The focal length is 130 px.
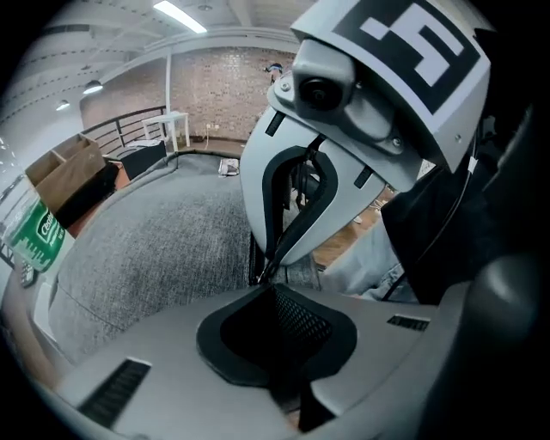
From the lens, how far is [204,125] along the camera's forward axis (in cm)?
266.2

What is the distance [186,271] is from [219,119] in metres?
3.758

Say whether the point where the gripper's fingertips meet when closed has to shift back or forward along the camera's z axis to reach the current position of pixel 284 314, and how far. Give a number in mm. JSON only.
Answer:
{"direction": "back", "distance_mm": 43}

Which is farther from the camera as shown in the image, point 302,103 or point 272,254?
point 272,254

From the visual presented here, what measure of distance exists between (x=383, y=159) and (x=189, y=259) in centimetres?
15.8

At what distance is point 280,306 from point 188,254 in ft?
0.247

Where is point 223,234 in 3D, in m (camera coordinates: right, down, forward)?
(-0.044, 0.014, 0.109)

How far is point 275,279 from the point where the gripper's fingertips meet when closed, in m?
0.006

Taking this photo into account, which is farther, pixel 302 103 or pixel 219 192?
pixel 219 192

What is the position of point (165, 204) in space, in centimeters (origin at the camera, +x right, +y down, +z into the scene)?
(-10.9, -1.4, 10.9)

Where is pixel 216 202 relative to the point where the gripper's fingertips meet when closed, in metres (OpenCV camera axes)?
(-0.069, -0.071, 0.022)

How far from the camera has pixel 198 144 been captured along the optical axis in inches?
100.34

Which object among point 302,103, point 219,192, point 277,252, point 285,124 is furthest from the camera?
point 219,192

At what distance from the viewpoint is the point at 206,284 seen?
0.262 ft

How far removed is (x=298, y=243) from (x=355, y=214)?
0.052 metres

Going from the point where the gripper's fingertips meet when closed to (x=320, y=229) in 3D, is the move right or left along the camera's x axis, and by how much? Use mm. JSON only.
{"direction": "right", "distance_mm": 31}

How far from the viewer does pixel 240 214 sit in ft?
0.431

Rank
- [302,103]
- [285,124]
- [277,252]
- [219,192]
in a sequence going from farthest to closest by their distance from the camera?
[219,192], [277,252], [285,124], [302,103]

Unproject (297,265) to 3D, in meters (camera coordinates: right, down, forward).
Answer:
(0.026, 0.049, 0.128)

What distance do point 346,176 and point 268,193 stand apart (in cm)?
6.2

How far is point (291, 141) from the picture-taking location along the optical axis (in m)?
0.090

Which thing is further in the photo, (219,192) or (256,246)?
(219,192)

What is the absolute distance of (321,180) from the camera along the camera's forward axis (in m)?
0.099

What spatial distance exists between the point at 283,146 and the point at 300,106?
0.032 m

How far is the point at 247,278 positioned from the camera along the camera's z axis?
9.6cm

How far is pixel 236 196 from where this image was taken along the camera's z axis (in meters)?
0.151

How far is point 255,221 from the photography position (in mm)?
113
